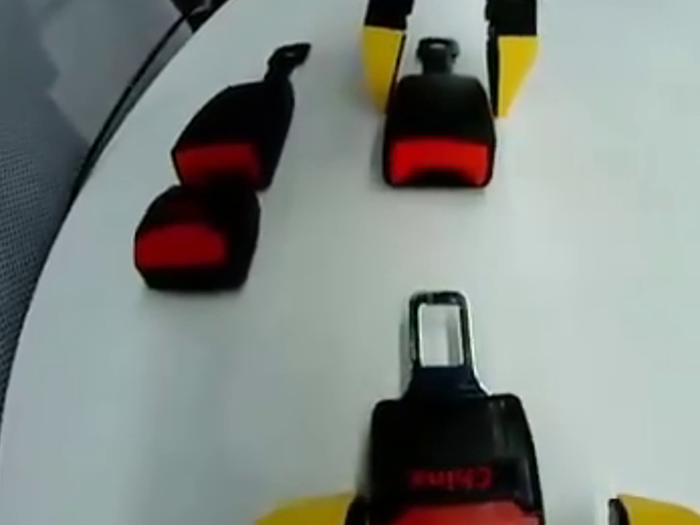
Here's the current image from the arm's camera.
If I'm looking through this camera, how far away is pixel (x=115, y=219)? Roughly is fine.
22cm

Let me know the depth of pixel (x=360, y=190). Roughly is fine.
20cm

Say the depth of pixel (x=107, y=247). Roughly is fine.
21cm

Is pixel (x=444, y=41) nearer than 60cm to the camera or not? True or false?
true

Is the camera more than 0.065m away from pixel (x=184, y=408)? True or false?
true

